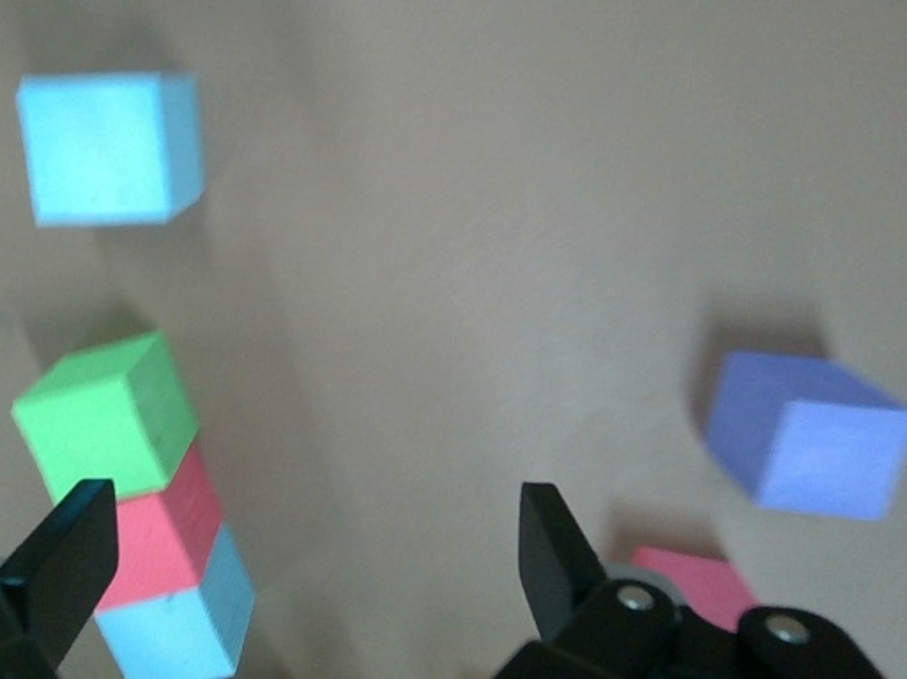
> Give the fingertip-relative position of the light blue block at (188, 633), gripper frame. (in m)
0.081 metres left; 0.151 metres down; 0.183 metres forward
> Are my fingertips within 0.4 metres of the red block at (168, 527)?
Yes
> What is the depth gap between the gripper fingertips and the green cube at (110, 414), along the approach direction only in m?
0.161 metres
